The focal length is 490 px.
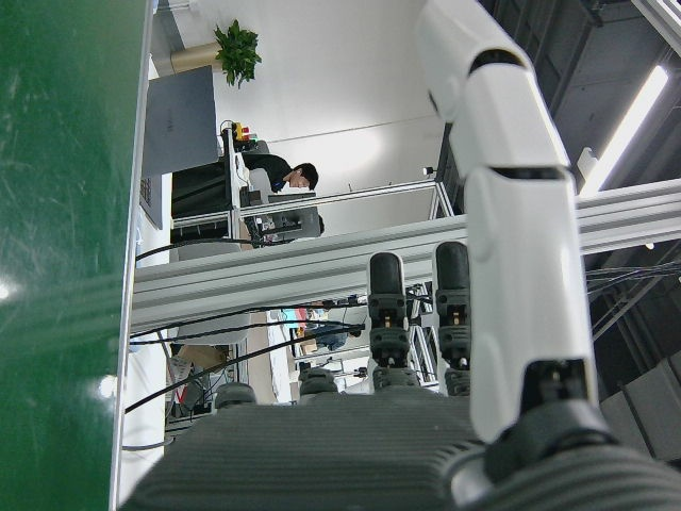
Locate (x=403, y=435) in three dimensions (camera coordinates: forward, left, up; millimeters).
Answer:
(98, -12, -35)

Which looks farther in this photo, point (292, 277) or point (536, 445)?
point (292, 277)

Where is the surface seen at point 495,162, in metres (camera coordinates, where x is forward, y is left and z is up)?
(0.093, -0.029, 0.018)

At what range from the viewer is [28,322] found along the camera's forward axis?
0.22 m

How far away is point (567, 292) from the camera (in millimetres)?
84

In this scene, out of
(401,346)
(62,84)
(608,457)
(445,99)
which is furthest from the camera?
(62,84)

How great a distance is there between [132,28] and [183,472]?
0.49 m

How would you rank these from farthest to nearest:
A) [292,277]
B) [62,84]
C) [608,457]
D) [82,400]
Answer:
[292,277]
[62,84]
[82,400]
[608,457]

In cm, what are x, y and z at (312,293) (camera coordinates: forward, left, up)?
(50.6, 3.0, -3.5)

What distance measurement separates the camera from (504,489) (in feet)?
0.26

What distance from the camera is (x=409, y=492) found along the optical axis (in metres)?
0.08

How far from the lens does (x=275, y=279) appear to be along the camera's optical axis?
0.51 m

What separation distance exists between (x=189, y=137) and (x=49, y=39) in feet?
2.95

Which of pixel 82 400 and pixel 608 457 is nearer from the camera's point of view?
pixel 608 457

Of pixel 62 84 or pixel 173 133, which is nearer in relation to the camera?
pixel 62 84

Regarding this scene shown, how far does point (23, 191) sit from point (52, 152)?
4.3cm

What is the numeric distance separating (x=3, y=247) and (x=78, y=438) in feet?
0.34

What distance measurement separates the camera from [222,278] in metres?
0.51

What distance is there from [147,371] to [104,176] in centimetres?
86.2

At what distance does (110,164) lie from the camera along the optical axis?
35.1cm

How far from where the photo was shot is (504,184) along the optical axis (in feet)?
0.30

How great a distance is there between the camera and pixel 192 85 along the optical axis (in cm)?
123.1

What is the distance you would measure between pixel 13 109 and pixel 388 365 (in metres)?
0.21
